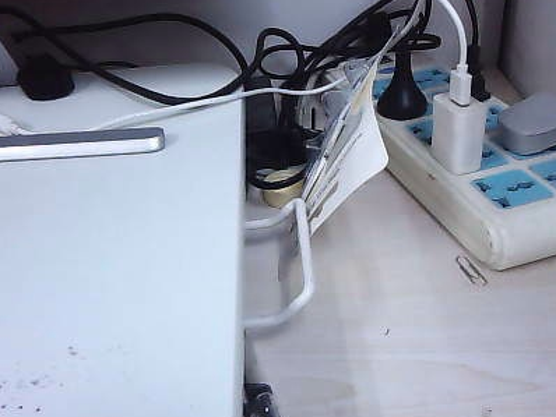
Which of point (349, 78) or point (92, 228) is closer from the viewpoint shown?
point (92, 228)

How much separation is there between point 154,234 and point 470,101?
0.21 metres

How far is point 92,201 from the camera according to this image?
1.115 ft

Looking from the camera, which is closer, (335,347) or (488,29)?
(335,347)

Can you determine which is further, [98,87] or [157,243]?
[98,87]

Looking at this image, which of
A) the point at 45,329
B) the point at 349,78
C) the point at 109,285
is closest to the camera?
the point at 45,329

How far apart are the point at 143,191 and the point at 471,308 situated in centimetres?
18.9

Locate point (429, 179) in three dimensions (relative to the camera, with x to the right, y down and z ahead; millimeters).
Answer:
(98, -19, 408)

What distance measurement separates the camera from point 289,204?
0.37 m

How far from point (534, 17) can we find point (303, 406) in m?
0.39

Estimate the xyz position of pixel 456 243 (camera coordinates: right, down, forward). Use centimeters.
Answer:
(11.1, 2.2, 39.3)

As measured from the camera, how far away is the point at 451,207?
0.39 m

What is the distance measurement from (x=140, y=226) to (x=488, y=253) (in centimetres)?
19.3

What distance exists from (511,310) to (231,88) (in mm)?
235

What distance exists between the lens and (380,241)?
1.316 feet

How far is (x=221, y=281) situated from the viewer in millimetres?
273

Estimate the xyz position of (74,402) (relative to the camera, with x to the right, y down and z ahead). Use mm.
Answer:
(-70, 67, 221)

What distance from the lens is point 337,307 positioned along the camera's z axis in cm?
35.2

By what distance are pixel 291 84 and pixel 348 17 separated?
0.11 m

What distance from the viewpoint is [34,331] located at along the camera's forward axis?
25.4cm

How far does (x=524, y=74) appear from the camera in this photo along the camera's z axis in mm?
549

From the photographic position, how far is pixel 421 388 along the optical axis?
0.983 feet

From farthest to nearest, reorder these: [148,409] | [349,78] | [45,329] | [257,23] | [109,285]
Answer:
[257,23] → [349,78] → [109,285] → [45,329] → [148,409]
